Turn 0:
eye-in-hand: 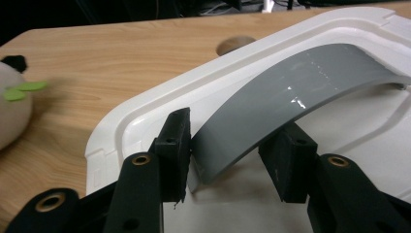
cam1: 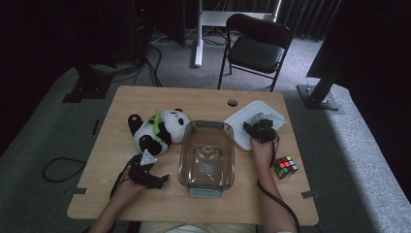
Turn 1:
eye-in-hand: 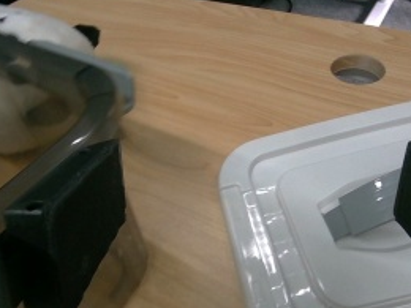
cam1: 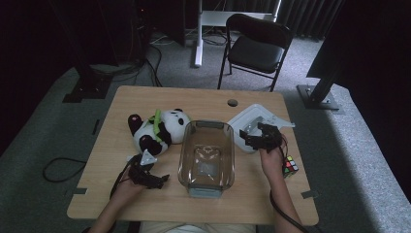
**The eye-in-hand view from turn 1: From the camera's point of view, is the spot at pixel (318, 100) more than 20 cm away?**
yes

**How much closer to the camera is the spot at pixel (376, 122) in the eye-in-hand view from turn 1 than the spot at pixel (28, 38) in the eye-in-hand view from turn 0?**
21.6 cm

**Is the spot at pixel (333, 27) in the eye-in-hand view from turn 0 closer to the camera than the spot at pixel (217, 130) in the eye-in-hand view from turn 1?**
yes

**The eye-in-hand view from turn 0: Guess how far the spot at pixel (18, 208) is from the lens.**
about 17.2 cm

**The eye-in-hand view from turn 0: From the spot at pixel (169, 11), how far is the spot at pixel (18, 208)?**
about 148.7 cm

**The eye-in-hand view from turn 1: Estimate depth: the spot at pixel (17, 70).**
about 18.8 cm

